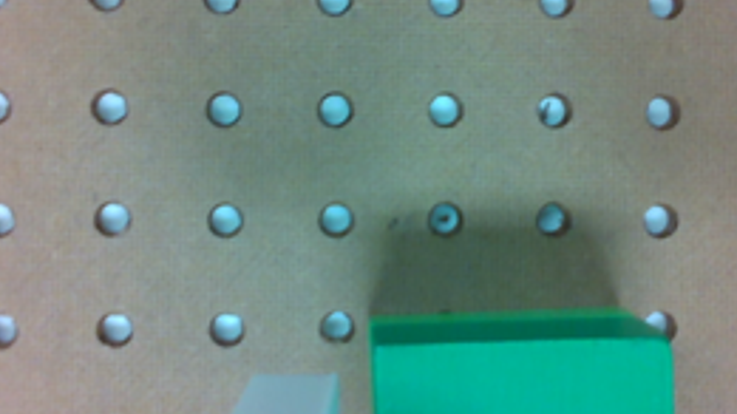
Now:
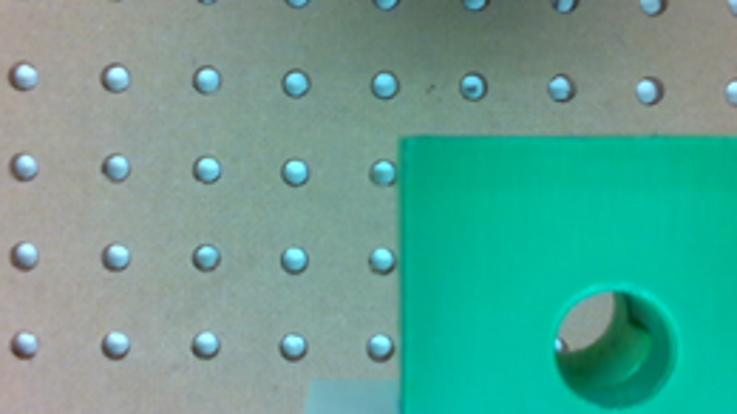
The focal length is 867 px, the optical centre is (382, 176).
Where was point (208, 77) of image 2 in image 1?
[114, 216]
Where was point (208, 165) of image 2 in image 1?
[116, 323]
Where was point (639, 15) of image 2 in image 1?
[645, 130]
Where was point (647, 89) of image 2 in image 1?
[657, 218]
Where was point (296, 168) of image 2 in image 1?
[227, 322]
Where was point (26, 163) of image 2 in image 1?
out of view
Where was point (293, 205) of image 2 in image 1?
[224, 370]
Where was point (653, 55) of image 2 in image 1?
[663, 177]
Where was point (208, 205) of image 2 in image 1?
[117, 374]
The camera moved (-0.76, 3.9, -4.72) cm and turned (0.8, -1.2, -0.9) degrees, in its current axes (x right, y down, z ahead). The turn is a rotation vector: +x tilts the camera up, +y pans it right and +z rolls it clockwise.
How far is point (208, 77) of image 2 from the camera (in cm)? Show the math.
Match in image 1: (114, 216)
Lens distortion: small
Without the rotation = (114, 216) rotated by (-0.8, 1.2, 0.9) degrees = (133, 224)
Shift in y = 224 - 77 = 147 px
Pixels from centre = 224 - 176 = 48 px
Depth = (focal length * move down - pixels from centre * move ahead) / shift = (867 * 3.9 - 48 * (-4.72)) / 147 = (3381.3 - (-226.56)) / 147 = 3607.86 / 147 = 24.5 cm
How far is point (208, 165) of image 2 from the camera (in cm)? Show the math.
Match in image 1: (116, 323)
Lens distortion: small
Without the rotation = (116, 323) rotated by (-0.8, 1.2, 0.9) degrees = (133, 330)
Shift in y = 330 - 165 = 165 px
Pixels from centre = 330 - 176 = 154 px
Depth = (focal length * move down - pixels from centre * move ahead) / shift = (867 * 3.9 - 154 * (-4.72)) / 165 = (3381.3 - (-726.88)) / 165 = 4108.18 / 165 = 24.9 cm
